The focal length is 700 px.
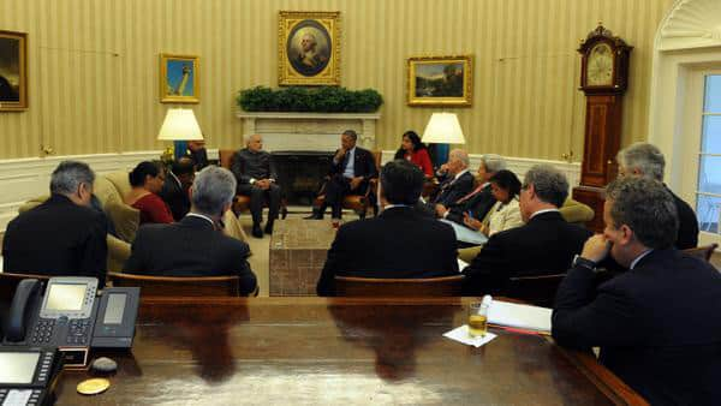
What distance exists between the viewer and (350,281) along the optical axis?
2941mm

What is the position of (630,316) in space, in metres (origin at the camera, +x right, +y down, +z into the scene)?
(0.82, 0.34, 2.12)

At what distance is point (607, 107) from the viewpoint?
8625 mm

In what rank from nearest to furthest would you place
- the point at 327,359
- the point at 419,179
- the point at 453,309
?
1. the point at 327,359
2. the point at 453,309
3. the point at 419,179

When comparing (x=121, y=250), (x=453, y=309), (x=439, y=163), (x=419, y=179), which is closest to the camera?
(x=453, y=309)

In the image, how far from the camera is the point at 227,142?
11.2 metres

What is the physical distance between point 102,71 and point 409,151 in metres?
4.59

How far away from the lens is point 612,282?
2197 millimetres

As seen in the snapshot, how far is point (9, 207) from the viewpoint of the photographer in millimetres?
8820

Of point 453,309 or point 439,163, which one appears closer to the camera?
point 453,309

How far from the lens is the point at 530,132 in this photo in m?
10.1

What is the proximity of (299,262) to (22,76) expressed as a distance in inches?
215

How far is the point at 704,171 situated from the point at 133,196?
646 cm

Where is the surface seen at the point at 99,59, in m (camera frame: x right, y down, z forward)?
(-3.75, -2.06, 10.05)

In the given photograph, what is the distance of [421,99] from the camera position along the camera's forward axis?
10.9 meters

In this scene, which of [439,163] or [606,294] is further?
[439,163]

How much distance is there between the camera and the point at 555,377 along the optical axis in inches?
79.4

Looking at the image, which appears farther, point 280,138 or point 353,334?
point 280,138

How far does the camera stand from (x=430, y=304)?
2.76 meters

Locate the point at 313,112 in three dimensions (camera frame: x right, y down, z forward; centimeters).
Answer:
(-73, -139, 1075)

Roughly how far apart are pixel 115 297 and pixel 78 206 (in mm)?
1554

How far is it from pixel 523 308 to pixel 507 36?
831cm

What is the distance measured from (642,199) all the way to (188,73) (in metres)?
9.47
